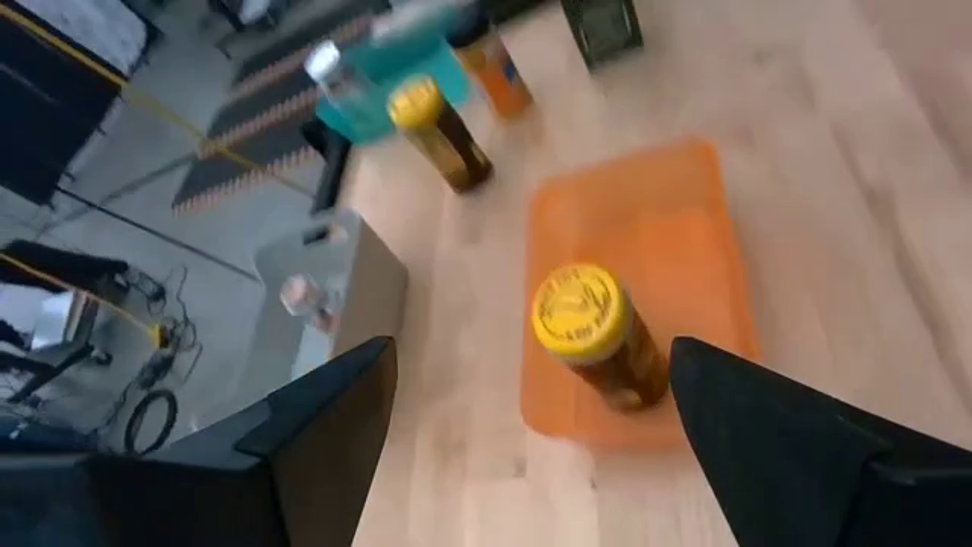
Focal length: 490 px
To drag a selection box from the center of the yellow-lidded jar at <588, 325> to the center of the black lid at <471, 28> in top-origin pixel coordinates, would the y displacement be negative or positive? negative
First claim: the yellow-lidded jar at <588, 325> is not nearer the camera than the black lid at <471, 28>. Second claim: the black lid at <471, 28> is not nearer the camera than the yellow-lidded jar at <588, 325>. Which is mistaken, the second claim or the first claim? the first claim
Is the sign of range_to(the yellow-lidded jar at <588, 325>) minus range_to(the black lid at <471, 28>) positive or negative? negative
